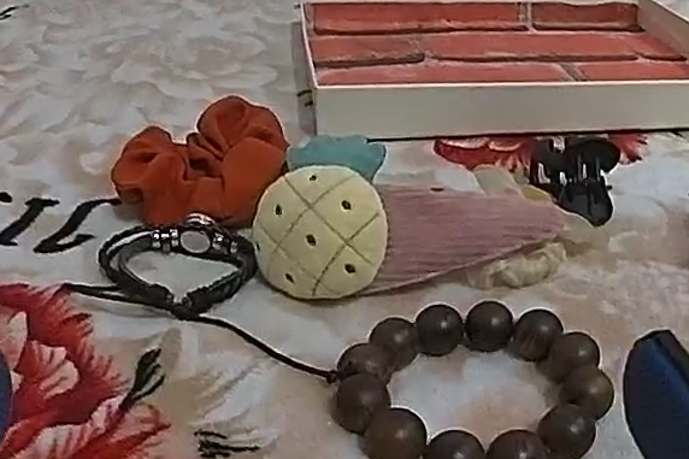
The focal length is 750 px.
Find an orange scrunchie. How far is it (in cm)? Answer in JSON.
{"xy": [229, 158], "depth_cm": 36.4}
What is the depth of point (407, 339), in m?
0.26
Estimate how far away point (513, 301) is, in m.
0.30
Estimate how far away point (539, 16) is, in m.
0.66
